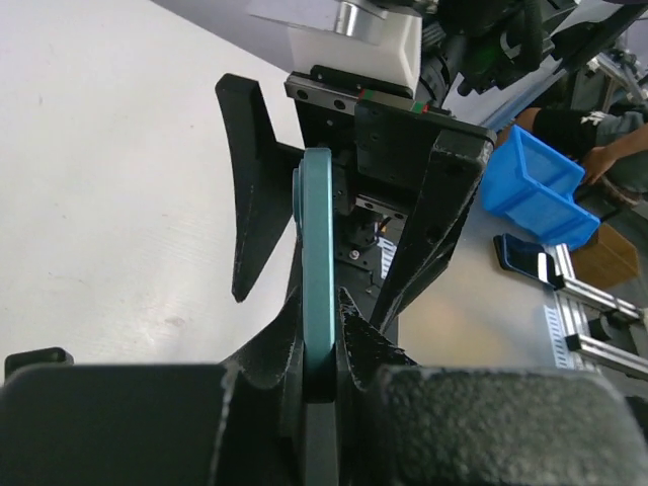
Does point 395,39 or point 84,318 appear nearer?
point 395,39

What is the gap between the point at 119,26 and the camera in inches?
22.49

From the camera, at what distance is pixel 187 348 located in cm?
41.3

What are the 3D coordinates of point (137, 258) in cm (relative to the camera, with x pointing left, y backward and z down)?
(20.7, -43.1, 1.0)

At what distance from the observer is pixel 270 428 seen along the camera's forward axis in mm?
53

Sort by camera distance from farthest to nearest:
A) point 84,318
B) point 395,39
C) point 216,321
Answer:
1. point 216,321
2. point 84,318
3. point 395,39

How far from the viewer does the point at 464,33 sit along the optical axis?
0.204m

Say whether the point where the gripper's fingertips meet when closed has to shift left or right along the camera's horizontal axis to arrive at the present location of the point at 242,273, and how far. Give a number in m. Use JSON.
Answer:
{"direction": "left", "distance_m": 0.048}

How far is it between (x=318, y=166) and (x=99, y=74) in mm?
544

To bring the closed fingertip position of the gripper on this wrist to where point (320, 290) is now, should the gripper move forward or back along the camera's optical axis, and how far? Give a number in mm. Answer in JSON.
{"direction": "back", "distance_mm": 49}

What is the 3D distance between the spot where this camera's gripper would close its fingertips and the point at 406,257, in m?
0.063

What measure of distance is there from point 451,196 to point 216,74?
56.3cm

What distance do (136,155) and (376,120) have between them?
406 millimetres

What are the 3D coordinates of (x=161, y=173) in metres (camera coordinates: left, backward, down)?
(0.206, -0.493, -0.094)

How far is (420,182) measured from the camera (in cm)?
20.3

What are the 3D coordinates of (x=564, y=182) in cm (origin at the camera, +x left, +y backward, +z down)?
(-52.7, -87.4, -14.8)

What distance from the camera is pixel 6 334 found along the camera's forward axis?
1.133ft

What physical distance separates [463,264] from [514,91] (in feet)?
1.012

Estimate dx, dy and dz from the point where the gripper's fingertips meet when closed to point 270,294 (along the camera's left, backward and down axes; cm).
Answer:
(6.7, -34.0, 3.8)

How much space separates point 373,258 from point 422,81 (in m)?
0.388

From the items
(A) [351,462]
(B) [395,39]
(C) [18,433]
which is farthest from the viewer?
(B) [395,39]

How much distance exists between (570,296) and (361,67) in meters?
0.810

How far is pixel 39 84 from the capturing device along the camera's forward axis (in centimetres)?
47.0

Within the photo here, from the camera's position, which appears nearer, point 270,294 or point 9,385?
point 9,385

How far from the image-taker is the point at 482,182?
85.0cm

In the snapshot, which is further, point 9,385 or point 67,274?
point 67,274

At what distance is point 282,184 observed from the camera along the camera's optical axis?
241mm
